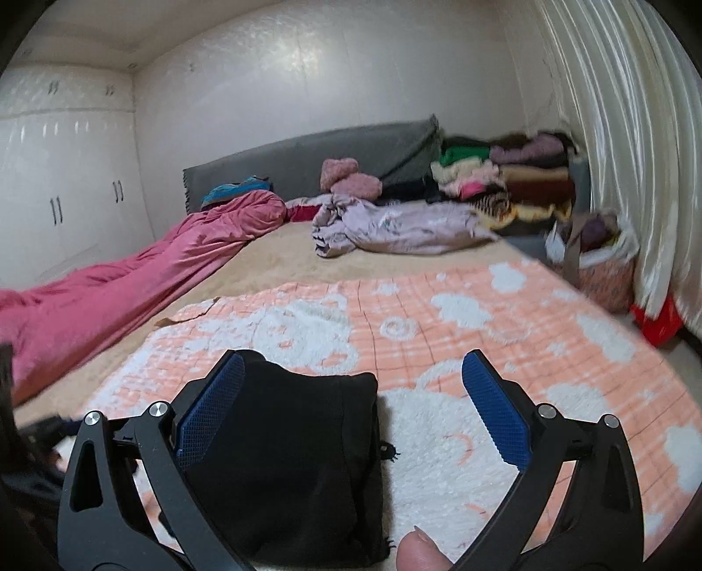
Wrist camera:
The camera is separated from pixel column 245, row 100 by 6.1 ft.
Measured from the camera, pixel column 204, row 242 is 3.3 ft away.
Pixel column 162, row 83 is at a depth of 5.7 ft.
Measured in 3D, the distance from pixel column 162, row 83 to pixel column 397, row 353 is 10.8 ft.
